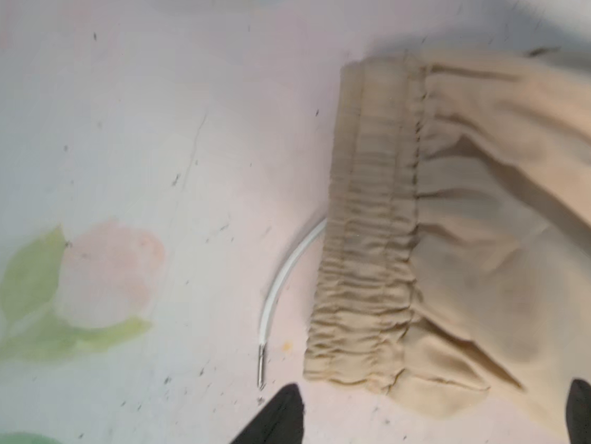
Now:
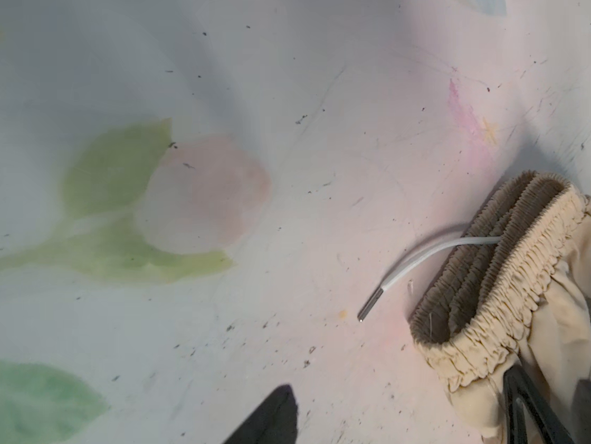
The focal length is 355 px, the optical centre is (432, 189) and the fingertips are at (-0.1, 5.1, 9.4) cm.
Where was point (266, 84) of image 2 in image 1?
[131, 163]
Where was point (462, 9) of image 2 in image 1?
out of view
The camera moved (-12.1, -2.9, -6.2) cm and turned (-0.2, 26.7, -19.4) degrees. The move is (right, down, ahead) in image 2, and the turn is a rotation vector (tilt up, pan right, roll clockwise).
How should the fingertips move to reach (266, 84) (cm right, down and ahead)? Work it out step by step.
Same point in image 1: (131, 163)
Lens distortion: small
With the camera's turn undone = (131, 163) rotated by (0.2, -26.7, 19.4) degrees = (-330, -95)
Parallax in x = -330 - 266 = -596 px
Pixels from centre = -330 - 432 = -762 px
Depth = (focal length * move right - pixels from centre * move ahead) / parallax = (355 * (-12.1) - (-762) * (-6.2)) / (-596) = (-4295.5 - 4724.4) / (-596) = -9019.9 / (-596) = 15.1 cm
Right of the camera ~ -7.1 cm
Down from the camera ~ -4.2 cm
From the fingertips = (right, down, depth) - fingertips = (-7.1, -4.2, 15.1) - (-0.1, 5.1, 9.4) = (-7.0, -9.3, 5.7) cm
Between the fingers? no
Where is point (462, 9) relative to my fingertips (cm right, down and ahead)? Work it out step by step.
Same point in image 1: out of view, so can't triangulate
Estimated depth ~ 22.9 cm
Right of the camera ~ 1.9 cm
Down from the camera ~ -10.9 cm
From the fingertips = (right, down, depth) - fingertips = (1.9, -10.9, 22.9) - (-0.1, 5.1, 9.4) = (2.0, -16.0, 13.5) cm
Between the fingers? no
